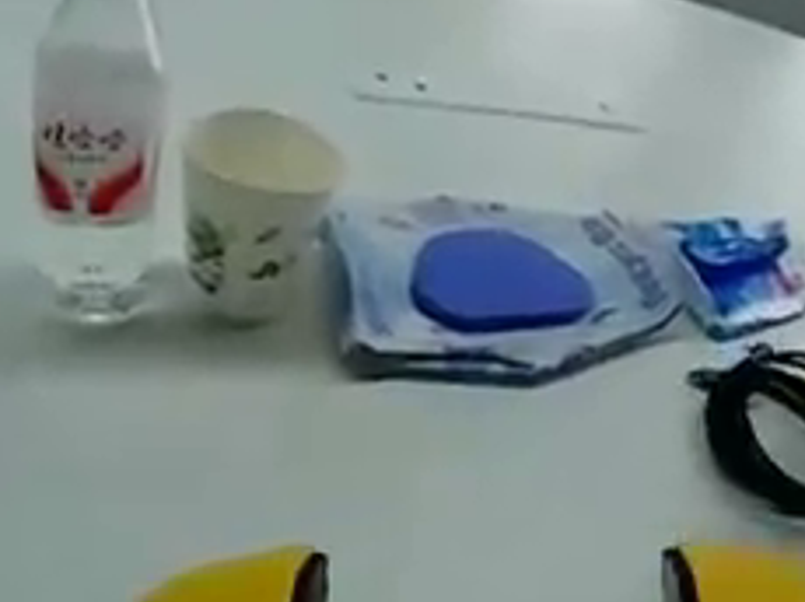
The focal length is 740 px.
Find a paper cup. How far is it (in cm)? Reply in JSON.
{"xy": [260, 215], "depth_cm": 29.2}
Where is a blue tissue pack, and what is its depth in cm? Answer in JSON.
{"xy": [743, 267], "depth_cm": 49.4}
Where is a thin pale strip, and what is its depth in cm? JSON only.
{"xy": [484, 106], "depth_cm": 61.6}
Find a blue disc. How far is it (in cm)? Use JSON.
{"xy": [495, 278], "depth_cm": 40.3}
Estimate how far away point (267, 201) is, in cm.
28.9
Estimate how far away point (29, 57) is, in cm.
44.8
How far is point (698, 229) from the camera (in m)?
0.52
